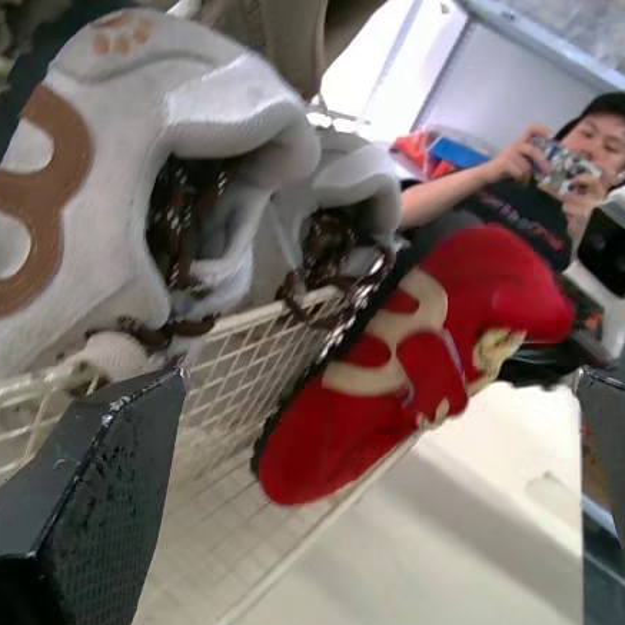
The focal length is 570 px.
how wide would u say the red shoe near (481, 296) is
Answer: My estimate is 55 mm.
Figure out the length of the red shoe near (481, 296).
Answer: Approximately 161 mm.
